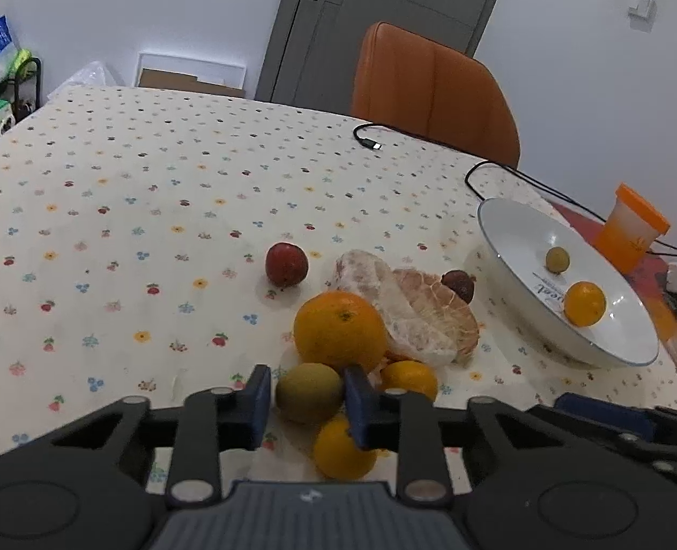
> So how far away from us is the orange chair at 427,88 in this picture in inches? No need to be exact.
27 inches
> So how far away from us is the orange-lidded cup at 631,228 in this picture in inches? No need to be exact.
18 inches
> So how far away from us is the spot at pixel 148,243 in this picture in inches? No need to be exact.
8 inches
